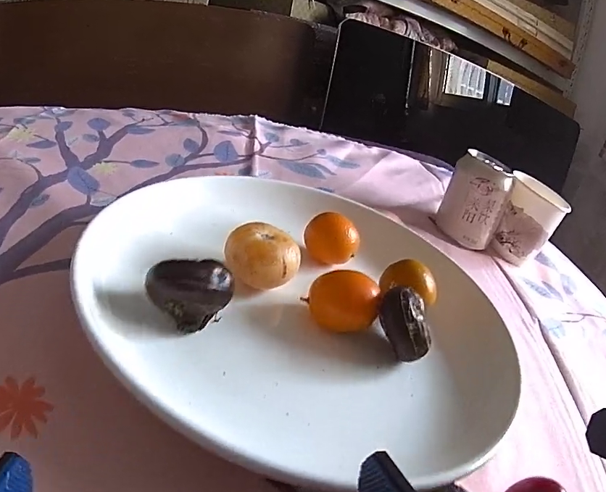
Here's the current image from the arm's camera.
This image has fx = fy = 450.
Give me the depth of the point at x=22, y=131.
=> around 15.4 in
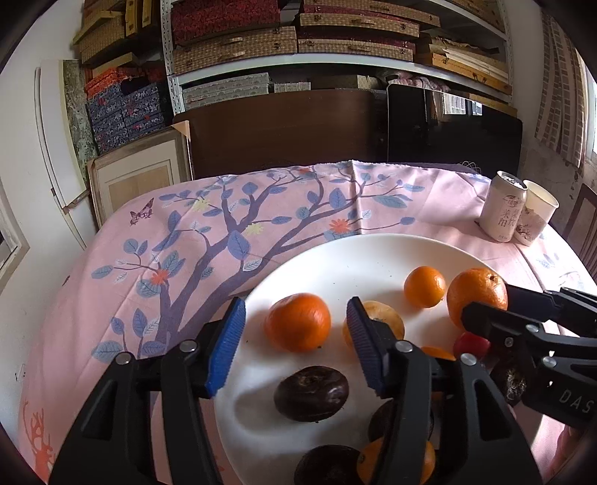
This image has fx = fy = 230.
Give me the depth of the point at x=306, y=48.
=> around 27.0 in
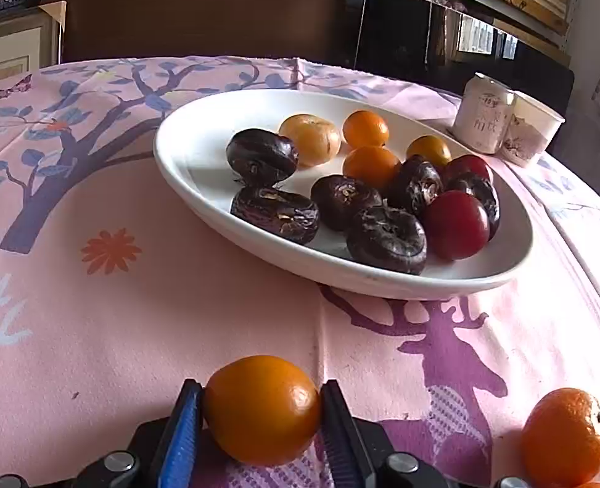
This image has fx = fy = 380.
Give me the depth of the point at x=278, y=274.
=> around 7.4 in
